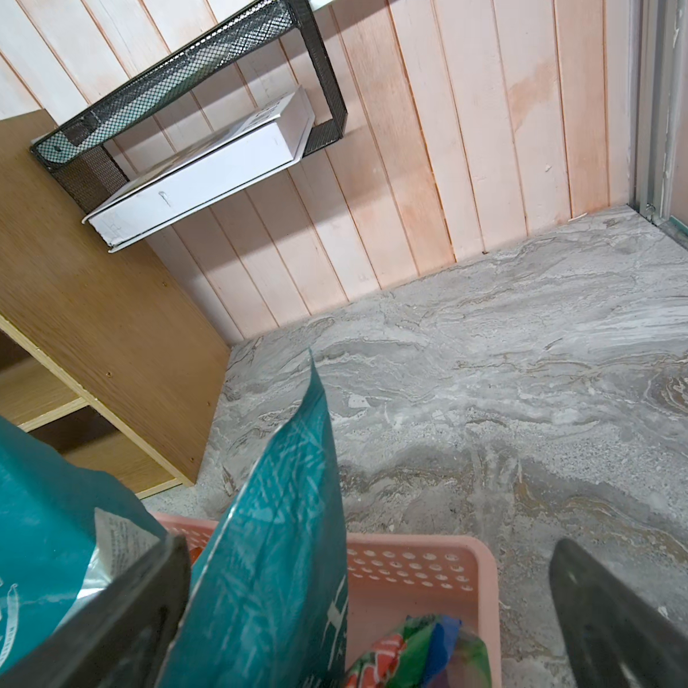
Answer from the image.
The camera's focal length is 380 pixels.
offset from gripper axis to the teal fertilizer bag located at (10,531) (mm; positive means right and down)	(-185, 83)
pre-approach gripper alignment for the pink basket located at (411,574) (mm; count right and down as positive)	(30, 188)
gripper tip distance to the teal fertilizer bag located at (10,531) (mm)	215
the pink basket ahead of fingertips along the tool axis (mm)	122
